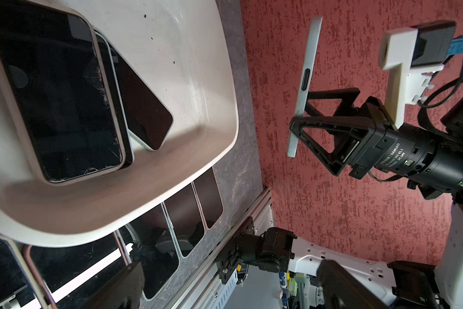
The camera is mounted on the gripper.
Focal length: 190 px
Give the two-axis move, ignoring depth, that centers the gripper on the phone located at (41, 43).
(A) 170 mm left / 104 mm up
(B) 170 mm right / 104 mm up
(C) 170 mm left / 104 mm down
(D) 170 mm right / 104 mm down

A

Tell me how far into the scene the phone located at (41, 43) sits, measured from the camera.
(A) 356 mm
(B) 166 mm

B

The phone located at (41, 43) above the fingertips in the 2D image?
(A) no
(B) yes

B

